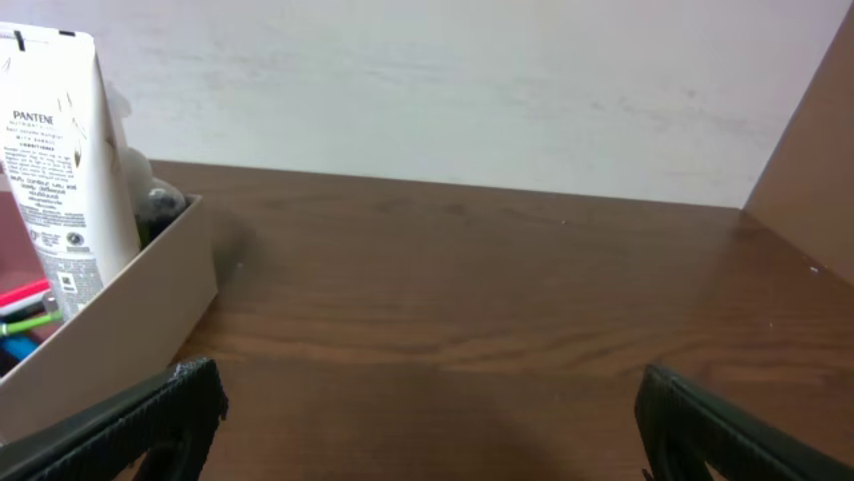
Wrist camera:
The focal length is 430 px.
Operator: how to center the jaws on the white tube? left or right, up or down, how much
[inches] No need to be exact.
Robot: 7 inches left, then 1 inch up
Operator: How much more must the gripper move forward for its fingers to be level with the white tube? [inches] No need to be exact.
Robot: 5 inches
